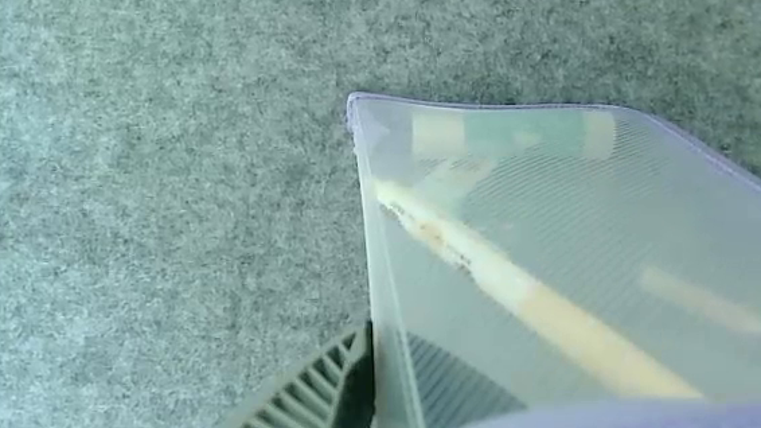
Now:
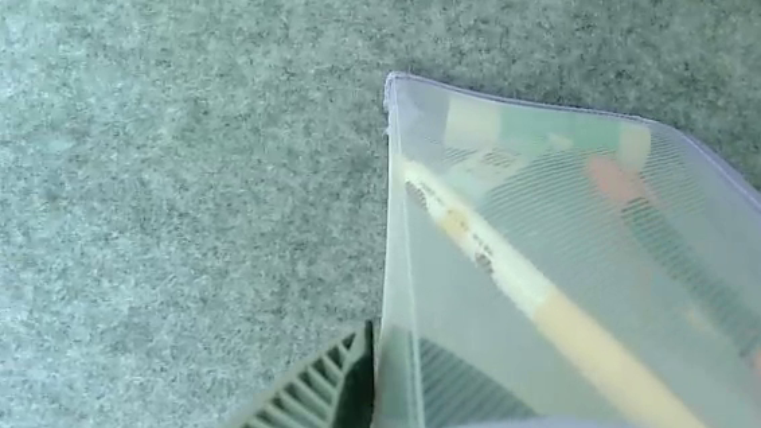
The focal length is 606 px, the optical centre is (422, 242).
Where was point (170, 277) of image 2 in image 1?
[122, 304]
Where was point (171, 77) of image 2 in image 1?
[101, 107]
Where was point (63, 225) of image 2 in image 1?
[12, 264]
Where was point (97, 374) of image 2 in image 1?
[61, 407]
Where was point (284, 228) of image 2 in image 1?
[229, 243]
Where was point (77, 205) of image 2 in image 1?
[23, 242]
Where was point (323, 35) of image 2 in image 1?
[246, 49]
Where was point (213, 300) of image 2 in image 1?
[166, 322]
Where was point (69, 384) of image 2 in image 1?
[34, 419]
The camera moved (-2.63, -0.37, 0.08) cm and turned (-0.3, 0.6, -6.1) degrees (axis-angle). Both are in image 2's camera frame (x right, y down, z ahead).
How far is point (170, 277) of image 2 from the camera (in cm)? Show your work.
Same point in image 1: (122, 304)
Lens distortion: small
Corrected for the turn = (122, 304) rotated by (0.3, -0.6, 6.1) degrees = (109, 268)
Disparity in x = 109 − 170 = -61 px
Pixels from centre = 109 − 422 = -313 px
Depth = (focal length × move right − pixels from centre × move ahead) ÷ disparity = (606 × (-2.63) − (-313) × 0.08) ÷ (-61) = (-1593.78 − (-25.04)) ÷ (-61) = -1568.74 ÷ (-61) = 25.7 cm
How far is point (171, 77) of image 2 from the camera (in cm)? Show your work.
Same point in image 1: (101, 107)
Lens distortion: small
Corrected for the turn = (101, 107) rotated by (0.3, -0.6, 6.1) degrees = (109, 69)
Disparity in x = 109 − 171 = -62 px
Pixels from centre = 109 − 422 = -313 px
Depth = (focal length × move right − pixels from centre × move ahead) ÷ disparity = (606 × (-2.63) − (-313) × 0.08) ÷ (-62) = (-1593.78 − (-25.04)) ÷ (-62) = -1568.74 ÷ (-62) = 25.3 cm
